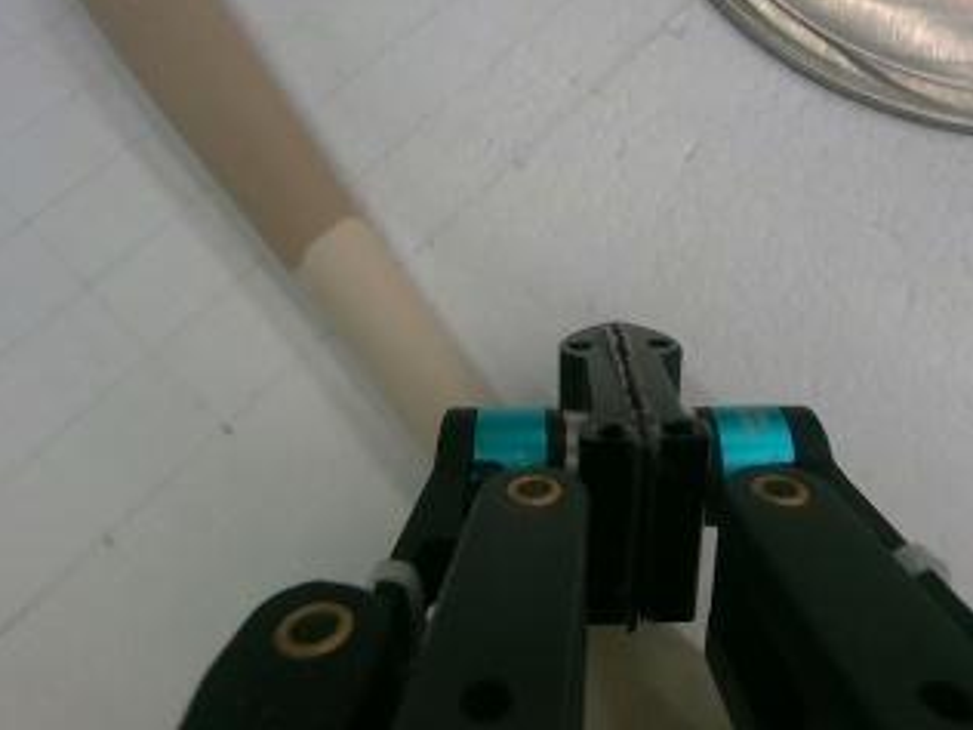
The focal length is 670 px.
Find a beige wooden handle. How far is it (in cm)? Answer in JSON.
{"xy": [170, 29], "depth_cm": 13.8}
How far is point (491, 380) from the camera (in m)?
0.115
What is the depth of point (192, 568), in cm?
10.4
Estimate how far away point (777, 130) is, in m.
0.134
